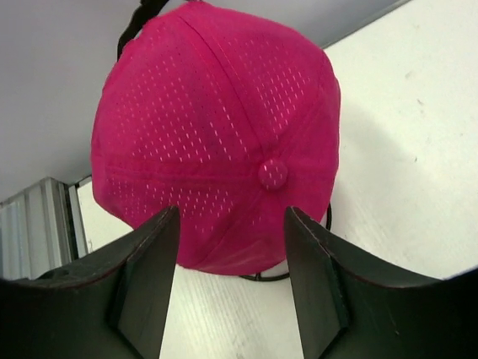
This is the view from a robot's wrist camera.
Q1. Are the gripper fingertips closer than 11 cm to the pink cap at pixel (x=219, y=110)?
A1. Yes.

